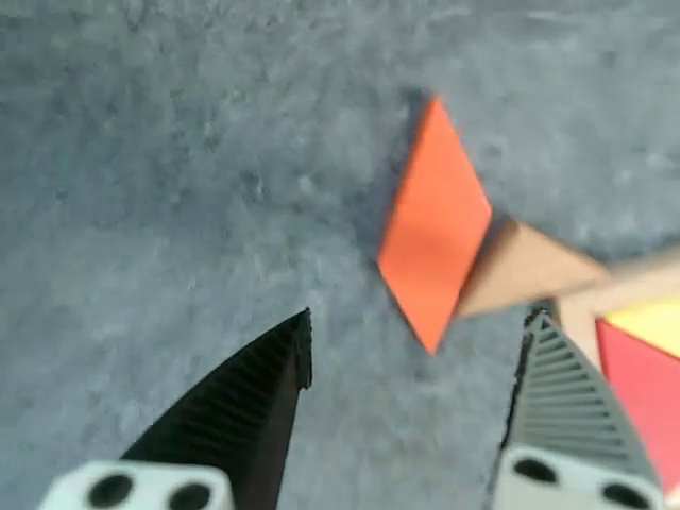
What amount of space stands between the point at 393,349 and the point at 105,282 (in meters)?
0.09

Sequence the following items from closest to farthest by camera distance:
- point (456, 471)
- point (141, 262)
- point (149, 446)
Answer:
point (149, 446), point (141, 262), point (456, 471)

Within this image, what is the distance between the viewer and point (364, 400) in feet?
0.54

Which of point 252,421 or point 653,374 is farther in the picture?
point 653,374

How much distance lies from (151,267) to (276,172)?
4.9 cm

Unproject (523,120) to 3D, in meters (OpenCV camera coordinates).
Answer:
(0.049, -0.036, 0.129)

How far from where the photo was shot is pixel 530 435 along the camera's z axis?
0.08m

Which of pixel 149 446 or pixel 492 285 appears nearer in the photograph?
pixel 149 446

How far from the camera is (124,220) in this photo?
0.463 feet

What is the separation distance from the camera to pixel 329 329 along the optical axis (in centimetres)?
15.4

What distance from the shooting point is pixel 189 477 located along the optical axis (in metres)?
0.07

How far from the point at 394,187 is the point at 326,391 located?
0.07 metres

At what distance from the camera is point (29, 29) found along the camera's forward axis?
122 mm

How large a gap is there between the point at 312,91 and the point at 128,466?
9.6 cm

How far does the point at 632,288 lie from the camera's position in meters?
0.14

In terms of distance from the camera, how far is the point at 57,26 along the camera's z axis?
12.2 centimetres

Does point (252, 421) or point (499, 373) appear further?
point (499, 373)

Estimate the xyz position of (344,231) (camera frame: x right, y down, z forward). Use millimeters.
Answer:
(2, -7, 141)

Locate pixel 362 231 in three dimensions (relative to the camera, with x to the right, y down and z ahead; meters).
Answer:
(0.007, -0.007, 0.141)

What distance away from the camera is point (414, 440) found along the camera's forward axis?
6.77 inches

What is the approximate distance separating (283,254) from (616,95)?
10.0 centimetres

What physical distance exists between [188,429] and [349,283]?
2.81 inches

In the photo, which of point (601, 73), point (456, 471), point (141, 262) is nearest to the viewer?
point (601, 73)
